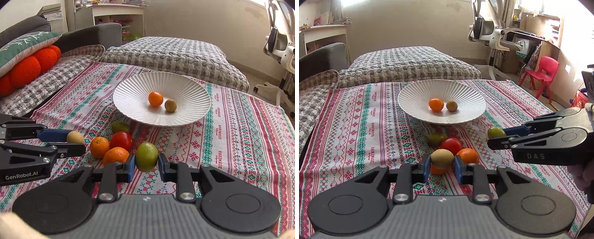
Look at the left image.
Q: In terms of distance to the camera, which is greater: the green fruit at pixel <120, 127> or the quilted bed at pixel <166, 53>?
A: The quilted bed
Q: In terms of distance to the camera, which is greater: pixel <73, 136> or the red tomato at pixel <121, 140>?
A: The red tomato at pixel <121, 140>
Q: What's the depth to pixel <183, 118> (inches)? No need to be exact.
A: About 10 in
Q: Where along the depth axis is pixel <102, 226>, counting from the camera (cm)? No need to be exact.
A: About 4 cm
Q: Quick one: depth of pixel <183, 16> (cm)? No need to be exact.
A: About 133 cm
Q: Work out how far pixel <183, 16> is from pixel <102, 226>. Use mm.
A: About 2022 mm
